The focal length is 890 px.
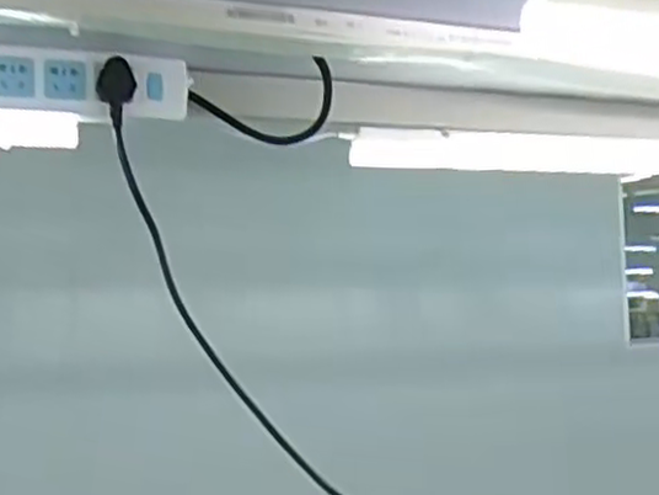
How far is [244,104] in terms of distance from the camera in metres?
0.82

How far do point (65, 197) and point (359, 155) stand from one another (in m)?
0.32

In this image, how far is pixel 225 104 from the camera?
2.656 ft

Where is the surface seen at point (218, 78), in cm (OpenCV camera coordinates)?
(-10.1, -15.3, 80.8)

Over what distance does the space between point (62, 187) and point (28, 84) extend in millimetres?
228

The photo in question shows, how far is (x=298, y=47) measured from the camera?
700mm

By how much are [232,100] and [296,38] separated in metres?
0.15

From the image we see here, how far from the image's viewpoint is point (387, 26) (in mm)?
695

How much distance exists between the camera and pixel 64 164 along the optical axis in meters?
0.95

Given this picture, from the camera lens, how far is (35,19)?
0.61m

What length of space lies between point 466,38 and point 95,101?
315 millimetres

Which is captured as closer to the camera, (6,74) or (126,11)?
(126,11)

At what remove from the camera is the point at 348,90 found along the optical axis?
87.1 cm

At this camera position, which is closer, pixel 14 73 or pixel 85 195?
pixel 14 73

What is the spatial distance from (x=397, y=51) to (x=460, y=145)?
219 mm

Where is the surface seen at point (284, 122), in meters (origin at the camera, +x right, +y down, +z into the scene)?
(-0.042, -0.116, 0.827)

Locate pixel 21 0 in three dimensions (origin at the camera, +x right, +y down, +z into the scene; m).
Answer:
(-0.212, -0.170, 0.608)

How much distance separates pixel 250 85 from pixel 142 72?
10.5 cm

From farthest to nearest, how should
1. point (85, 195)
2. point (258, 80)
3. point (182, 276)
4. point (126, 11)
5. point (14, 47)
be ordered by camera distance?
1. point (182, 276)
2. point (85, 195)
3. point (258, 80)
4. point (14, 47)
5. point (126, 11)

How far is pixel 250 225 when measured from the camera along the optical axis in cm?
130.0

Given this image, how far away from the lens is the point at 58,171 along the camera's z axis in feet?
3.09

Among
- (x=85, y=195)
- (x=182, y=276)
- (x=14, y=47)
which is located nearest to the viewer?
(x=14, y=47)

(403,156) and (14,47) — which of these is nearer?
(14,47)
